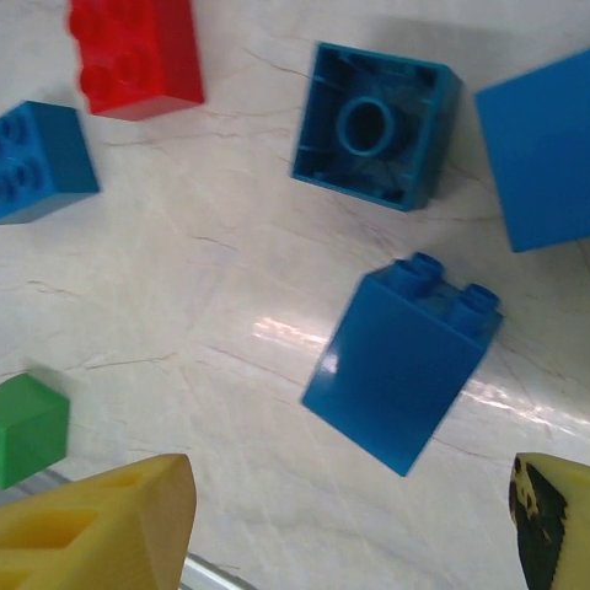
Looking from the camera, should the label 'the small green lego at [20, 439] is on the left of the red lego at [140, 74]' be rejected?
no
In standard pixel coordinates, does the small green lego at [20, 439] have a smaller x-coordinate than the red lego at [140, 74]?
yes
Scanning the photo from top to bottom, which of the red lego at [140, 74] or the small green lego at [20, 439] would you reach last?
the small green lego
